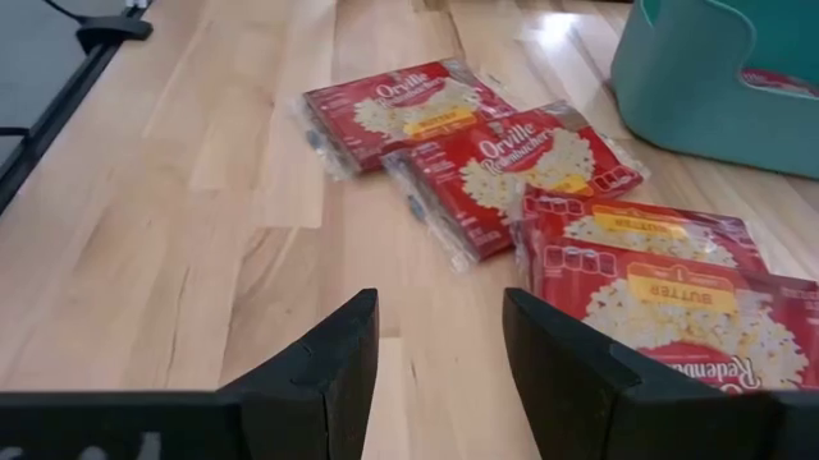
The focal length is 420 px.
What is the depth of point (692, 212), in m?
0.294
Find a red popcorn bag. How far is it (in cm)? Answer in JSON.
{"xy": [388, 110], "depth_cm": 33.8}
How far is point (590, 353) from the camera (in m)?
0.070
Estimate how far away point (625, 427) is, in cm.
5.8
